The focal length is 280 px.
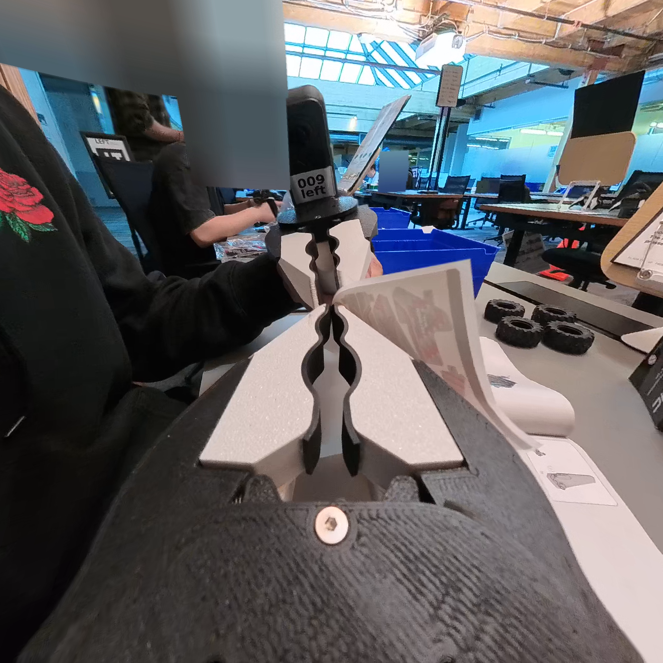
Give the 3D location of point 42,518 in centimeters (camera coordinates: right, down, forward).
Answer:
(-16.5, 10.7, 15.9)

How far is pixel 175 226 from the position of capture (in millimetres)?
1003

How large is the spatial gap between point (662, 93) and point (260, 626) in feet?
27.338

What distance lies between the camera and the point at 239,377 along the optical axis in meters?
0.087

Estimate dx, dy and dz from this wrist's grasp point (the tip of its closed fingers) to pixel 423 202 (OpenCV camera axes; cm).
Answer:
(120.3, -166.5, 347.0)

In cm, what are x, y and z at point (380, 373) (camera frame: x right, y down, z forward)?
(1.6, 1.3, 8.9)

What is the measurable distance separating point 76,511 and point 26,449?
0.162ft

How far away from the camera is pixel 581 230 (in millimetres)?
1633

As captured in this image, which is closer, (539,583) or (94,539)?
(539,583)

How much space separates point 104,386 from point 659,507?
0.430 m

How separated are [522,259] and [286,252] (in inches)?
117.09

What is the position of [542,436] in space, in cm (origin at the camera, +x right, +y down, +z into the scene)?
(18.8, 9.3, 24.8)

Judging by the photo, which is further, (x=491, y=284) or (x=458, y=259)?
(x=491, y=284)

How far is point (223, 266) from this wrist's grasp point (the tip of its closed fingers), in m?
0.219

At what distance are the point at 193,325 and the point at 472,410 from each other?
12.53 inches

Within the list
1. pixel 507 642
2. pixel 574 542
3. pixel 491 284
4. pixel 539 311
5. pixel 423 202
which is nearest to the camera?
pixel 507 642

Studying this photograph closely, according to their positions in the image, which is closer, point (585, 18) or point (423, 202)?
point (423, 202)

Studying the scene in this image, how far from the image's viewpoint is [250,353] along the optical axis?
1.161ft

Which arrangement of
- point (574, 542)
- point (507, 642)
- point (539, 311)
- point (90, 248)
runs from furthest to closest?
point (539, 311), point (90, 248), point (574, 542), point (507, 642)

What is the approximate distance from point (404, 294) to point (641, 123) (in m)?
7.703

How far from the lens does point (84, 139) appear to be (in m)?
1.411

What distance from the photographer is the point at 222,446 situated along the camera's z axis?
6.7 cm

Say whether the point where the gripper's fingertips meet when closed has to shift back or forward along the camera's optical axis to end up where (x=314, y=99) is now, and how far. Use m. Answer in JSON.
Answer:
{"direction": "forward", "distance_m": 0.044}

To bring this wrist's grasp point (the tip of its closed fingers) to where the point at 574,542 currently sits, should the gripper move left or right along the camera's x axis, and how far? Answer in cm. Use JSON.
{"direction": "right", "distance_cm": 15.3}

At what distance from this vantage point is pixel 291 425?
0.072 meters

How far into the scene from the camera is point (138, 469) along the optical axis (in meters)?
0.062

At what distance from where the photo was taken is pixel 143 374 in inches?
13.16
